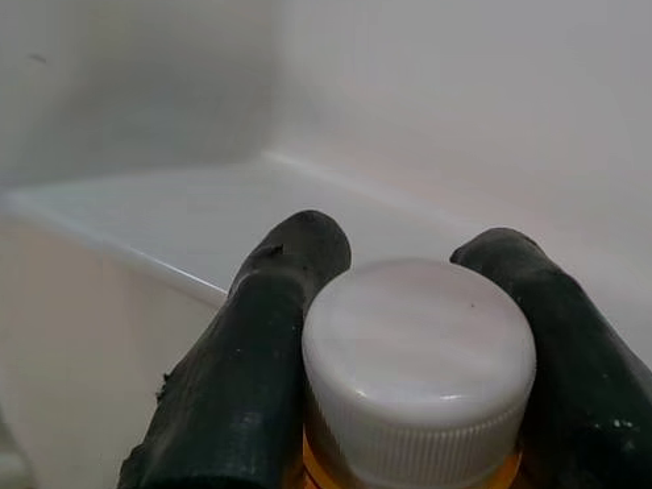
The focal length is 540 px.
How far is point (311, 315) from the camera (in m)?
0.064
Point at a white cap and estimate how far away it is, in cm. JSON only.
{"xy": [418, 348], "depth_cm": 6.1}
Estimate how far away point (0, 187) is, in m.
0.146
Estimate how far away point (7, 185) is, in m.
0.146
